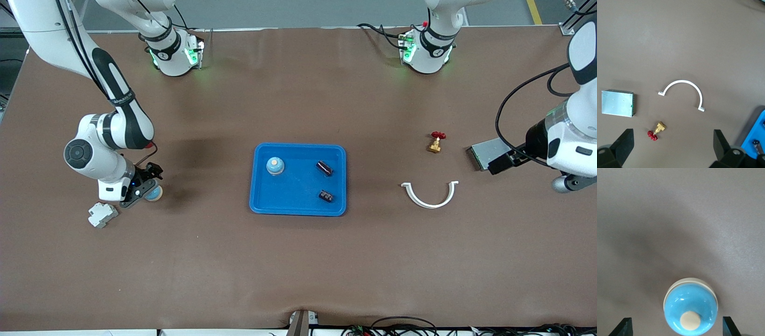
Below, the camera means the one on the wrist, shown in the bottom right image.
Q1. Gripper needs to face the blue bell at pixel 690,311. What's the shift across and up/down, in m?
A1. 0.014 to the right, then 0.016 up

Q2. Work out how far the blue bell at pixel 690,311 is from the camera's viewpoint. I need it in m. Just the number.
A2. 0.147

